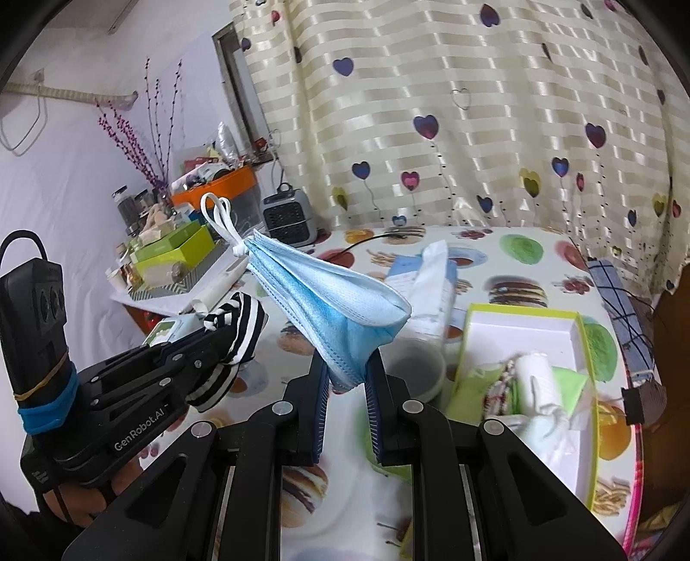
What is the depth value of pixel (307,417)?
Around 0.075 m.
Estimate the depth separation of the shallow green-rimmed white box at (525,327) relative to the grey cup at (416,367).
Around 0.048 m.
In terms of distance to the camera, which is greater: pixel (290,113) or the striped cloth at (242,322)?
Pixel (290,113).
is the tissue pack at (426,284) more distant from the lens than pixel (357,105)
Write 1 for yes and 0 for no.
0
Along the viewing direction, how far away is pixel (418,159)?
Around 0.572 m.
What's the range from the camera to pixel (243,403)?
Around 0.296 m.
